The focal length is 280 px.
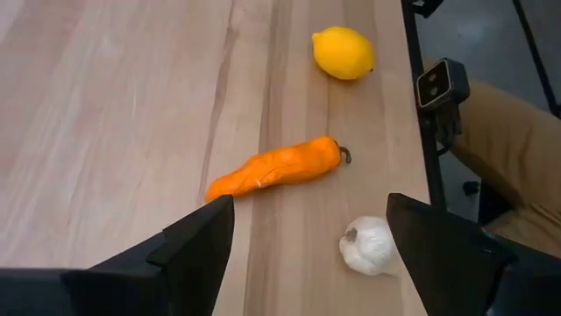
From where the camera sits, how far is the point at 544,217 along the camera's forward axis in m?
0.523

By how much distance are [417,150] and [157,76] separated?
11.21 inches

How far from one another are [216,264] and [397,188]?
246 millimetres

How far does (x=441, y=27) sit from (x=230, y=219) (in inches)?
69.15

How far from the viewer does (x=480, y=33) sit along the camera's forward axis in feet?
4.966

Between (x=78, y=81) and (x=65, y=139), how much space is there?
2.24 inches

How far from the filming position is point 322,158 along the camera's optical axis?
0.249 metres

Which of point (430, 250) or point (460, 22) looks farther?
point (460, 22)

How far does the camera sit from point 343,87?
0.325 metres

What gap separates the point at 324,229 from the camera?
0.257 metres

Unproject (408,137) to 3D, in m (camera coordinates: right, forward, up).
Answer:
(0.144, 0.322, 0.027)

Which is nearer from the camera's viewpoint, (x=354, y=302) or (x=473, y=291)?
(x=473, y=291)

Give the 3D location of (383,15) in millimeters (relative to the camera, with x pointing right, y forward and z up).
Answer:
(141, 394, 203)

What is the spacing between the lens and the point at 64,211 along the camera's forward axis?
8.29 inches

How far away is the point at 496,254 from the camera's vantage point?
0.061m

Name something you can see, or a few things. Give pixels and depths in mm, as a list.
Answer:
- carrot (276,167): 235 mm

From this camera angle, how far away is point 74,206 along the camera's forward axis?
0.214 meters
